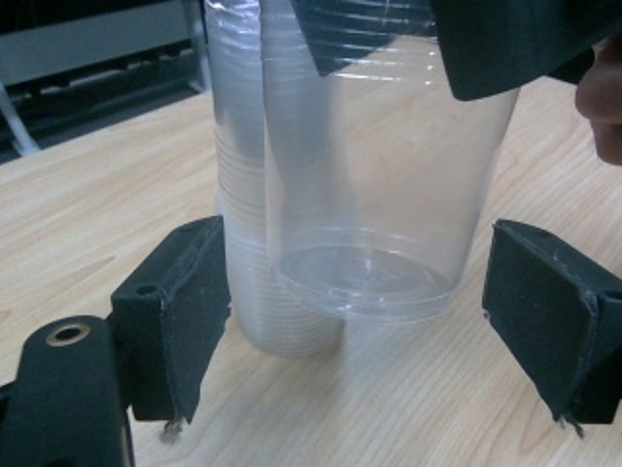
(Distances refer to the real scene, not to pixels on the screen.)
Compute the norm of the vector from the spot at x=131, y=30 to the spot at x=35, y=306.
62.3 inches

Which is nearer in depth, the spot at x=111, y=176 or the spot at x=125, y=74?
the spot at x=111, y=176

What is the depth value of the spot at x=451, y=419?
8.8 inches

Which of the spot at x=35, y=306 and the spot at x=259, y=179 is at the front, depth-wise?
the spot at x=259, y=179

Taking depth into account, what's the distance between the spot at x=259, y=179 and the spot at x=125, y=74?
86.4 inches

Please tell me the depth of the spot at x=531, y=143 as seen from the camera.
17.0 inches

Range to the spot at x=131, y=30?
61.5 inches

